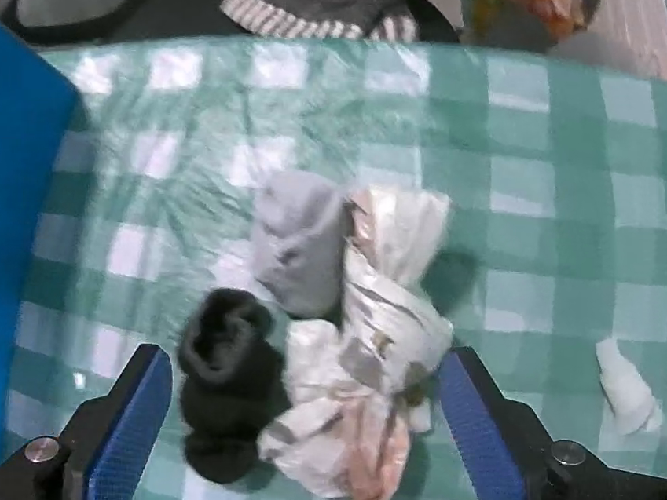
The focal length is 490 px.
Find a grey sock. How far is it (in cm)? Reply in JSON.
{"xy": [298, 243], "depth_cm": 19.6}
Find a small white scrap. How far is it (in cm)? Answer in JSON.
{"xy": [622, 385], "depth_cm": 18.9}
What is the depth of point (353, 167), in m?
0.253
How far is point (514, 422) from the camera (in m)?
0.085
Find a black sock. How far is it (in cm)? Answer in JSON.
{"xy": [227, 377], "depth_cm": 19.5}
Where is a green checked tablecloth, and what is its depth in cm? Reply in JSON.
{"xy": [599, 196], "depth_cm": 22.2}
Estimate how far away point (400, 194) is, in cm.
19.9
